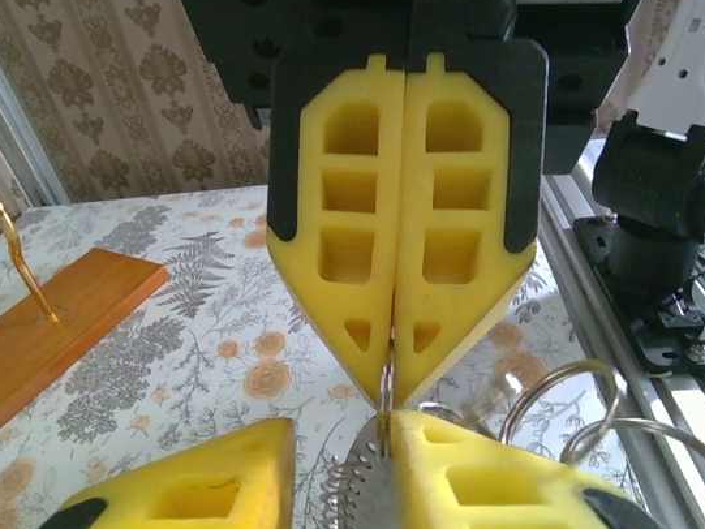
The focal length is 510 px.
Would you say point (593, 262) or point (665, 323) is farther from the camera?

point (593, 262)

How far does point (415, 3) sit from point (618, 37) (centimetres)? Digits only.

5.5

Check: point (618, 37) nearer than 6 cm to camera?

no

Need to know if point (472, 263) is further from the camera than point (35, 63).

no

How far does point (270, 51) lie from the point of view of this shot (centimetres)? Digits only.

12.2

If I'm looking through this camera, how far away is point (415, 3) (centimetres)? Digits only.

9.7

